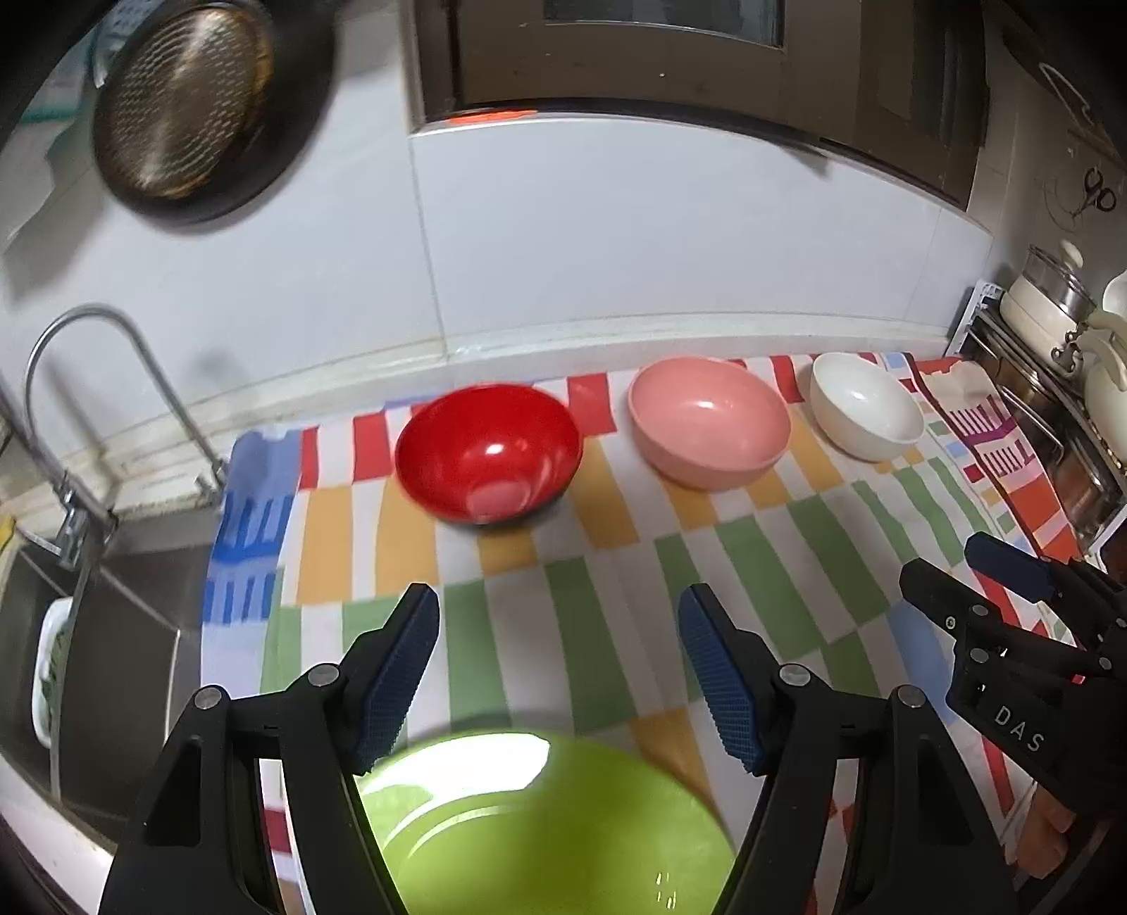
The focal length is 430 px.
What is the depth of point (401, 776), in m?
0.17
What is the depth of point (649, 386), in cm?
33.3
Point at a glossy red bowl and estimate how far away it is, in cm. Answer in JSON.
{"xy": [487, 452], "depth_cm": 31.2}
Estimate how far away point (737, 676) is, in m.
0.07
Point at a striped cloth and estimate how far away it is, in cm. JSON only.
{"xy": [557, 633], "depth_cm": 24.9}
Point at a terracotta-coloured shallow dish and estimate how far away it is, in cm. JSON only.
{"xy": [710, 424], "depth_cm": 34.8}
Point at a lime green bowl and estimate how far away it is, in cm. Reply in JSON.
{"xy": [506, 821], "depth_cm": 17.0}
